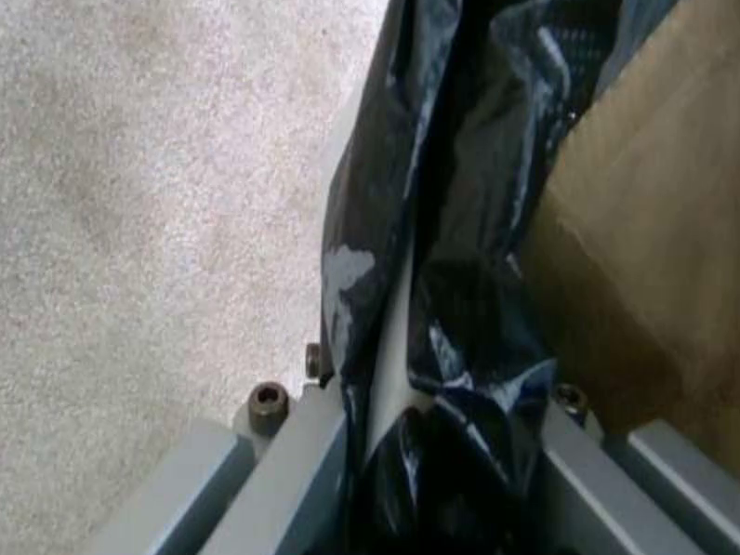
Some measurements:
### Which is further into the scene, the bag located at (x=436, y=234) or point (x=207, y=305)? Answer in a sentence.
Point (x=207, y=305) is deeper.

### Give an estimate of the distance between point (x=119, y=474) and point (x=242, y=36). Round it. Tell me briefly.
Approximately 29 centimetres.

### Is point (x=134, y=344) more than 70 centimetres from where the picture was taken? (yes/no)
No

